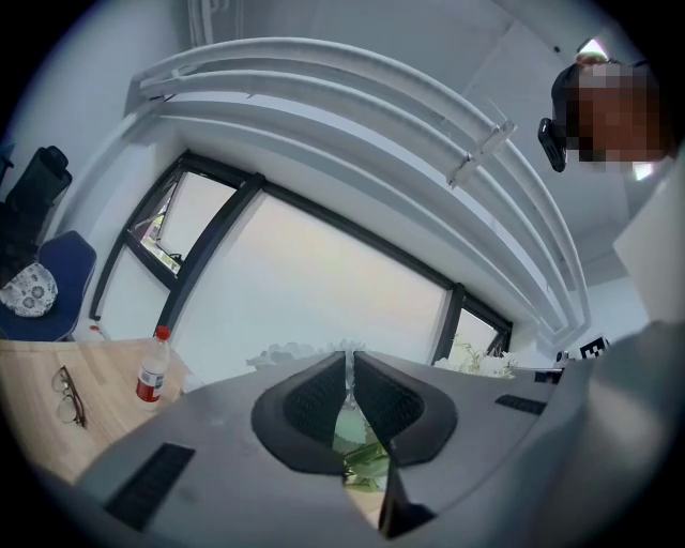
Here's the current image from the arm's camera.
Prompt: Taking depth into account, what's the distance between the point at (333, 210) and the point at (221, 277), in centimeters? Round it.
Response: 78 cm

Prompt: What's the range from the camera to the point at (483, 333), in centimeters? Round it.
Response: 117 cm

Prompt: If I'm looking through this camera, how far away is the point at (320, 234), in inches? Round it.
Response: 39 in

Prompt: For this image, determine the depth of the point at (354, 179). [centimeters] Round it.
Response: 74 cm

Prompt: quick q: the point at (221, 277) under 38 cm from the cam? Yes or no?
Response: no

